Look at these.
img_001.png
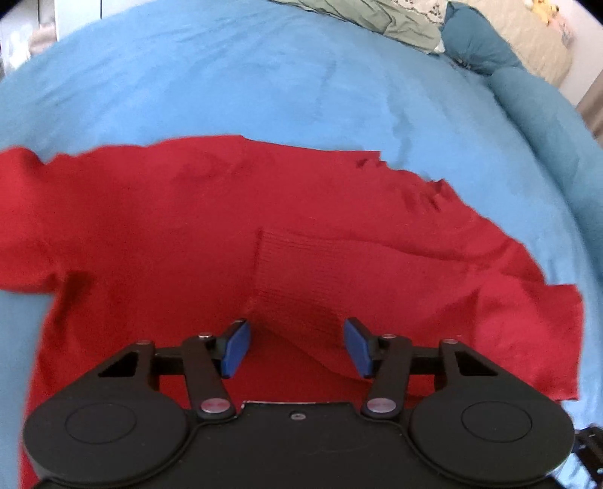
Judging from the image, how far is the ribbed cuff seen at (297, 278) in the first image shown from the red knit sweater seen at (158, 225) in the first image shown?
0.095 metres

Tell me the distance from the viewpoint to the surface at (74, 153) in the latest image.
0.178 metres

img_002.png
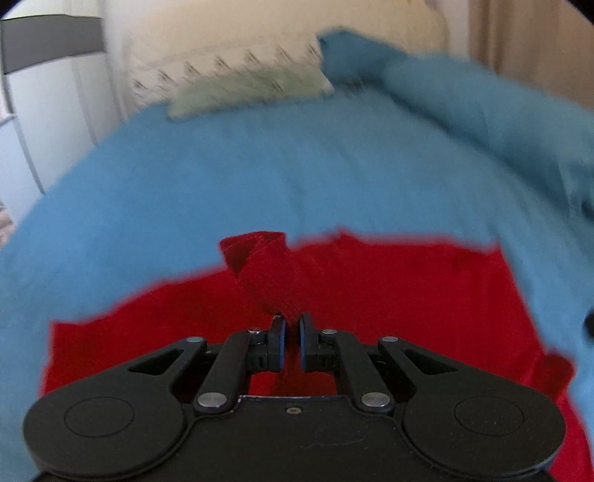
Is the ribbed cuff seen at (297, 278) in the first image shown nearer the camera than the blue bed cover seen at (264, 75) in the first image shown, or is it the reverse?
the ribbed cuff

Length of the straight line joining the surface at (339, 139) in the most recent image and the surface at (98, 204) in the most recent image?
0.513 metres

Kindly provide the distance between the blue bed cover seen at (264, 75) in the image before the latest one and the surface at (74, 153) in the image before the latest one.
0.243 metres

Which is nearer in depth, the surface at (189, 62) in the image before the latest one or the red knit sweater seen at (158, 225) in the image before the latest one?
the red knit sweater seen at (158, 225) in the image before the latest one

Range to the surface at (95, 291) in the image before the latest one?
0.132 metres

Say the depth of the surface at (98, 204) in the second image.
0.428 metres

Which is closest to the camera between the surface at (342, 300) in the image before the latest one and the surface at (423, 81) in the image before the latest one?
the surface at (342, 300) in the image before the latest one

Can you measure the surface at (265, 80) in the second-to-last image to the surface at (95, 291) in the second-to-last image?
0.301 metres

